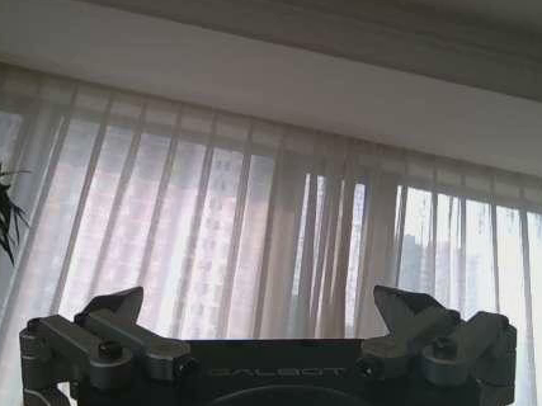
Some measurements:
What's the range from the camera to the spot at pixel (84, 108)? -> Around 256.1 cm.
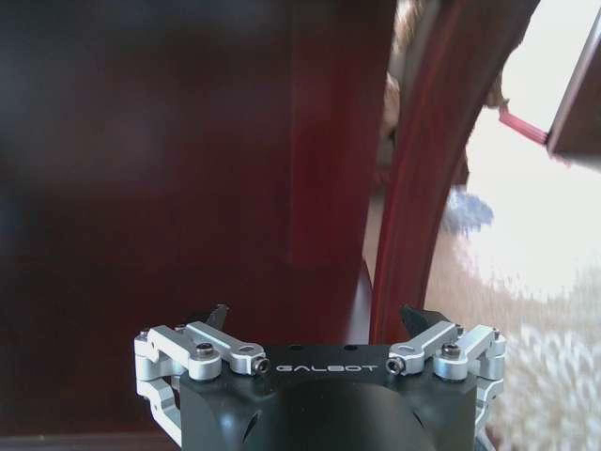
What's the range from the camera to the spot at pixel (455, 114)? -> Around 37.1 cm.
